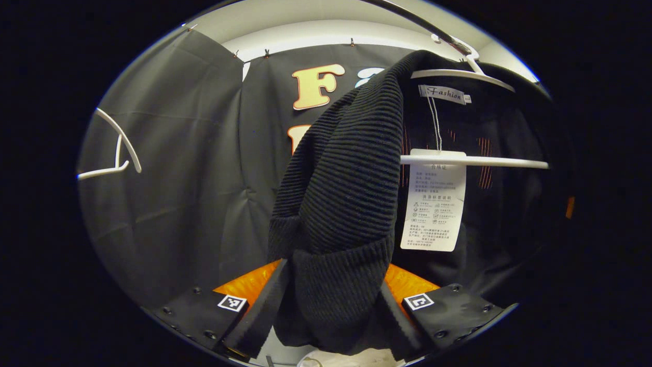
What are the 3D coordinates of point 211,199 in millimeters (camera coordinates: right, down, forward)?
(-517, 81, 614)

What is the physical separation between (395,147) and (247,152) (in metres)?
0.912

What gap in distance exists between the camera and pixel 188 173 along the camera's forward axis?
49.8 centimetres

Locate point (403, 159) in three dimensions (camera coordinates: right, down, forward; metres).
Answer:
(0.056, -0.020, 0.111)

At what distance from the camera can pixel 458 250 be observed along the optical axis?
0.097 metres

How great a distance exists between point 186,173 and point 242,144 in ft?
1.361

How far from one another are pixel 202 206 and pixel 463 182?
797mm

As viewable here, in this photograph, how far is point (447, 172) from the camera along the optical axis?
0.337ft

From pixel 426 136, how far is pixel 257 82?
1.137m

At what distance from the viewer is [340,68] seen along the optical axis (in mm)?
719

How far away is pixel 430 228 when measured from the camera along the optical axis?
4.31 inches

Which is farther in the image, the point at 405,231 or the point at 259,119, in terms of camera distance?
the point at 259,119

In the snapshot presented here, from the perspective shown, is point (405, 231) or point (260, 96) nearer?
point (405, 231)

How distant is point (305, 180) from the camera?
13.5 cm

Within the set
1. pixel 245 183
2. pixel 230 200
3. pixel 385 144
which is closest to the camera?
pixel 385 144

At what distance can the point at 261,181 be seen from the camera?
33.33 inches

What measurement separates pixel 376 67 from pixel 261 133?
0.773 meters

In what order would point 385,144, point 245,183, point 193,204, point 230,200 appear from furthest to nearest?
point 245,183 > point 230,200 > point 193,204 > point 385,144

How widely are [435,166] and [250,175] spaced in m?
0.898

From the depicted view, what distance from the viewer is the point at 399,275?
0.312 feet

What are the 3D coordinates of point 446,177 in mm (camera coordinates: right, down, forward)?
(93, -6, 103)

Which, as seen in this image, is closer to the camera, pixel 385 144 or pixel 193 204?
pixel 385 144

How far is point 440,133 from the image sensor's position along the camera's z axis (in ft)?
0.344
